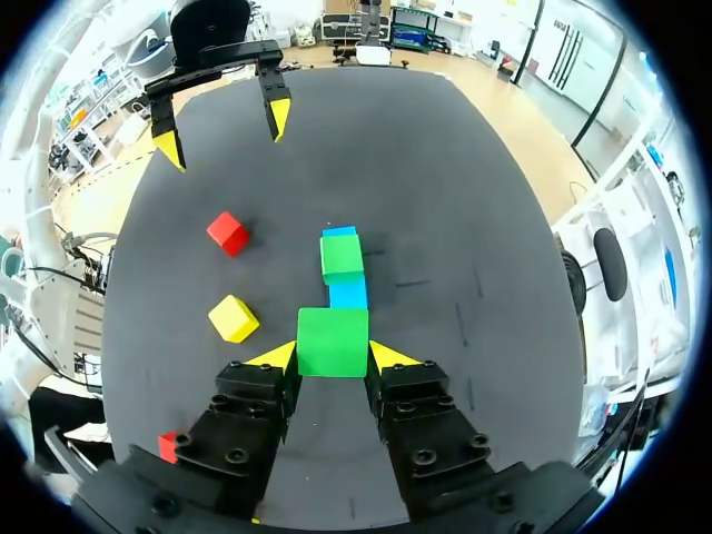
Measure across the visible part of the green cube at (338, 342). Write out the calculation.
True size ≈ 2.7 cm
Edge pixels: (297, 342), (367, 342)
Size in pixels = 367 - 297 = 70 px
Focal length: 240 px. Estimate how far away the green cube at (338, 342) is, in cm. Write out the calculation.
Depth = focal length × true size / size in pixels = 240 × 2.7 / 70 = 9.3 cm
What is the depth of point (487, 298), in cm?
21.5
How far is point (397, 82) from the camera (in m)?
0.392
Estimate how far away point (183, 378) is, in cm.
18.0
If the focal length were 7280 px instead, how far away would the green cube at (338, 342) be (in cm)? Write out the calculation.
Depth = focal length × true size / size in pixels = 7280 × 2.7 / 70 = 280.8 cm
